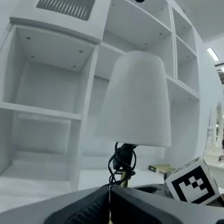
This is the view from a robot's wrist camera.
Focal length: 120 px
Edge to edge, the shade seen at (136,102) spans 11.1 centimeters.
